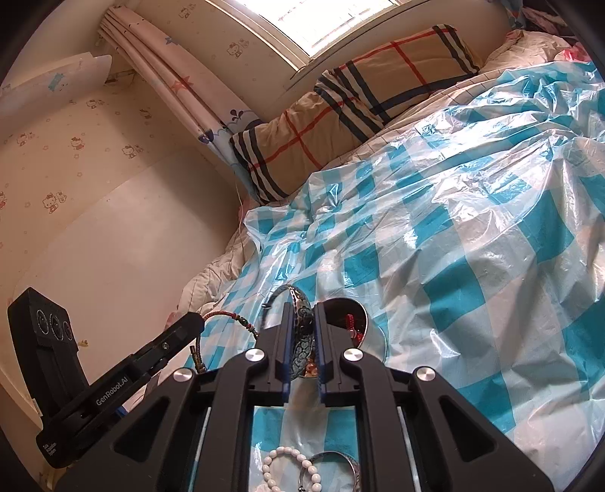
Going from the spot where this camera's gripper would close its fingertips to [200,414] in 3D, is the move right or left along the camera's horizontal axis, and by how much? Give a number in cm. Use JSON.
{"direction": "left", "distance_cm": 3.4}

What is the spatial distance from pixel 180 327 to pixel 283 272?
1.229 feet

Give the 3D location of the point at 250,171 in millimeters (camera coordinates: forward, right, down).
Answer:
(1029, -252, -388)

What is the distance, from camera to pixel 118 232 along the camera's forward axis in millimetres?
752

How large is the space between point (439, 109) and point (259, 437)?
829mm

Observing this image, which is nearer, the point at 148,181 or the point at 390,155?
the point at 390,155

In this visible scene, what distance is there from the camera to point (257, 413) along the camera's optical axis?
9.21 inches

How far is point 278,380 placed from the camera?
0.07 metres

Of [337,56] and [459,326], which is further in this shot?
[337,56]

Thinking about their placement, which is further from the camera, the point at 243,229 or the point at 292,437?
the point at 243,229

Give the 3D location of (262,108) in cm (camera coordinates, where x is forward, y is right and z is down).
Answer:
(99.9, -21.0, -73.4)

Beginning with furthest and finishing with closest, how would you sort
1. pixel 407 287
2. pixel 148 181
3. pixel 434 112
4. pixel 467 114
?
pixel 148 181 → pixel 434 112 → pixel 467 114 → pixel 407 287

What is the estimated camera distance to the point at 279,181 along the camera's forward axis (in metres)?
0.97

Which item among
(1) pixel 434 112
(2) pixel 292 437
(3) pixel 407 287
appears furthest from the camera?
(1) pixel 434 112

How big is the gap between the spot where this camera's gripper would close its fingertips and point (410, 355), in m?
0.12

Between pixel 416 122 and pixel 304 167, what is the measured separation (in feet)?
1.58

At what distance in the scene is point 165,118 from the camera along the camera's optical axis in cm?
113.5

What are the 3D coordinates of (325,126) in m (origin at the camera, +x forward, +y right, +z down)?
(0.801, 0.085, -0.492)

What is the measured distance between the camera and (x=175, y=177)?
1.07 meters

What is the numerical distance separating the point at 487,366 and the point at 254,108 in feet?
4.19

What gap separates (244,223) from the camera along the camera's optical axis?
822mm

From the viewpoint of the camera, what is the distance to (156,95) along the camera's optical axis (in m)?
1.04

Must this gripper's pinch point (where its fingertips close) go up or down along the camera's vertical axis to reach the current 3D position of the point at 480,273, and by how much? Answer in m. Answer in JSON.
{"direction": "up", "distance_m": 0.021}

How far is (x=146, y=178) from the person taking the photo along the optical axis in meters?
0.93

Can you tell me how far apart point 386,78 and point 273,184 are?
0.67 metres

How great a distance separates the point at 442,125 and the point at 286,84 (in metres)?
0.79

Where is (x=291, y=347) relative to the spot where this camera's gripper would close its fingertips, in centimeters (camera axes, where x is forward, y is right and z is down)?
(-4.4, -0.6, -0.1)
